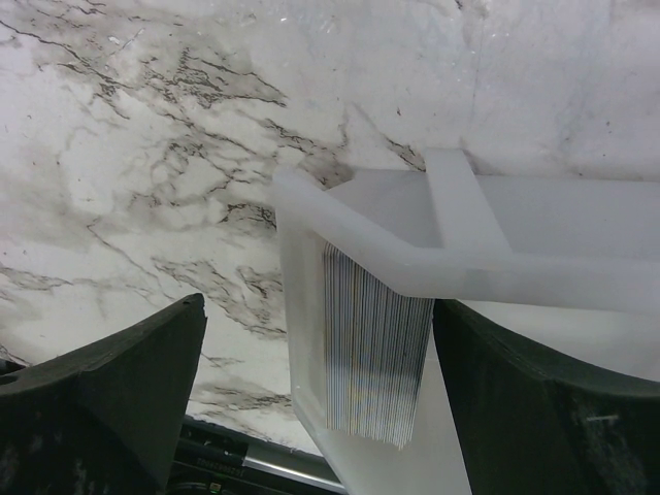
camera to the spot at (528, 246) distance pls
95 mm
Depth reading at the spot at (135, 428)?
96 mm
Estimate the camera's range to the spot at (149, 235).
184 mm
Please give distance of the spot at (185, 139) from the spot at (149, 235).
52 mm
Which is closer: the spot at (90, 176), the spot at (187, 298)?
the spot at (187, 298)
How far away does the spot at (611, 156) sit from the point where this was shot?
146 mm
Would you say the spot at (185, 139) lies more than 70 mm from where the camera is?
yes
